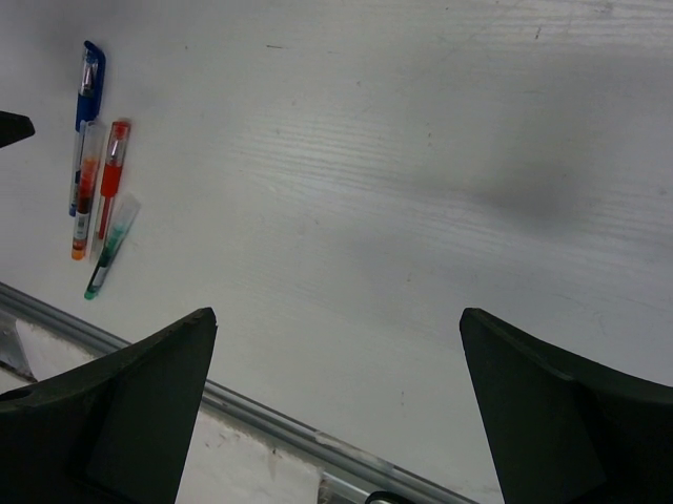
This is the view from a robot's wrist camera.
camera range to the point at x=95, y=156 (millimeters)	311
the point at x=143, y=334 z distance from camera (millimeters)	382
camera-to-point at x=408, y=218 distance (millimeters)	222
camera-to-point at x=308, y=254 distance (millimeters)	261
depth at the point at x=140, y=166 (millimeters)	296
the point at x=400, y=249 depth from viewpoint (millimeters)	232
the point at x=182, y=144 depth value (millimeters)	271
